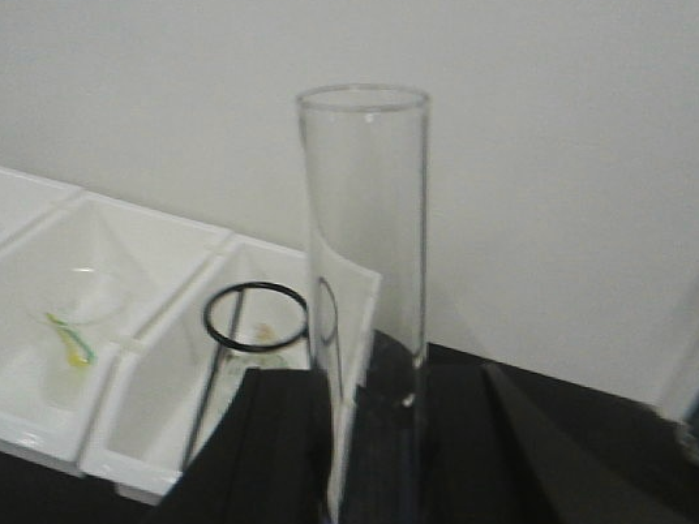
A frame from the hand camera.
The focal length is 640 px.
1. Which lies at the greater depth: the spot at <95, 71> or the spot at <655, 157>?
The spot at <95, 71> is deeper.
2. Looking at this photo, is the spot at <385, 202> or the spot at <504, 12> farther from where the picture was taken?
The spot at <504, 12> is the more distant one.
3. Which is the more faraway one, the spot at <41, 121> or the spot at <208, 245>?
My answer is the spot at <41, 121>.
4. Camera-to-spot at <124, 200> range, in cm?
About 70.1 cm from the camera.
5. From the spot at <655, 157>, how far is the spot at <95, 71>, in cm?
roughly 51.8 cm
